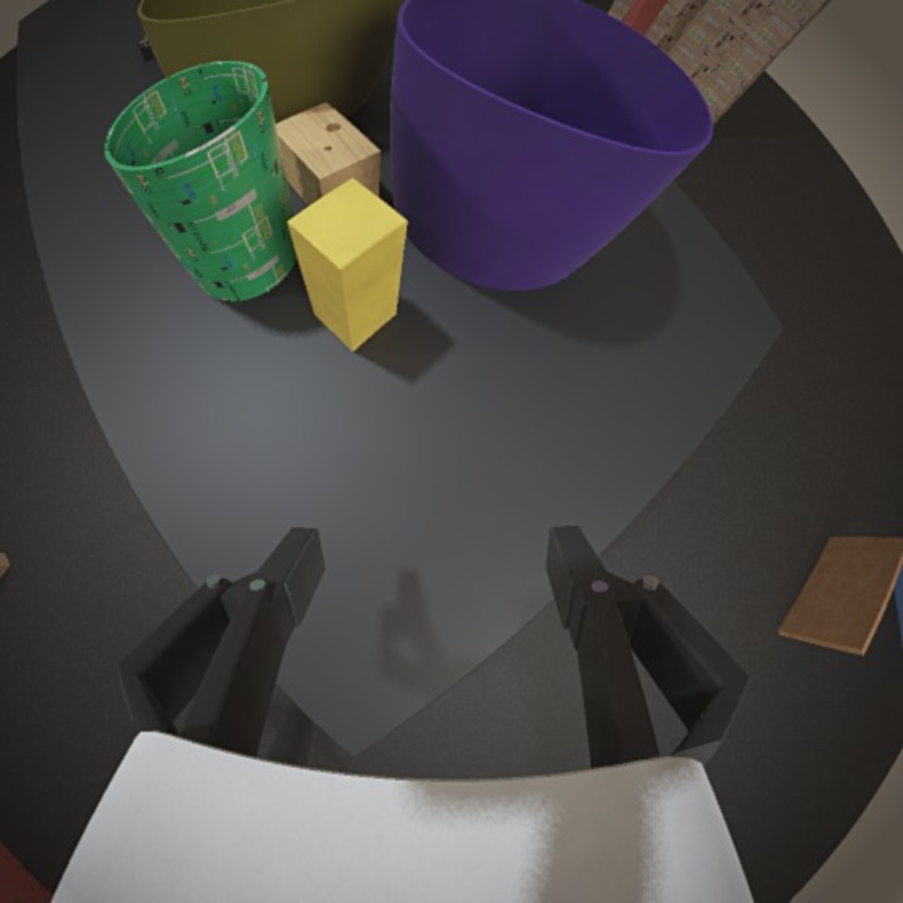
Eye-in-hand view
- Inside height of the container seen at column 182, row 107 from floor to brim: 13.4 centimetres
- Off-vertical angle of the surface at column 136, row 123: 0°
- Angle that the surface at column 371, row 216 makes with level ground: 0°
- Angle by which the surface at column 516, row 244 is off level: 86°
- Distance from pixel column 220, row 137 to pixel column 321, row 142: 12.8 centimetres
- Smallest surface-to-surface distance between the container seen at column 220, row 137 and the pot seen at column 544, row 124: 6.5 centimetres
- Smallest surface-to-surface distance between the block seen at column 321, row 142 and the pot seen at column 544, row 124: 0.6 centimetres
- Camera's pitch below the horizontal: 78°
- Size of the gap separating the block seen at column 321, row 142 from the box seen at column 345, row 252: 5.5 centimetres
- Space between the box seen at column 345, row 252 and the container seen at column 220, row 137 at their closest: 3.8 centimetres
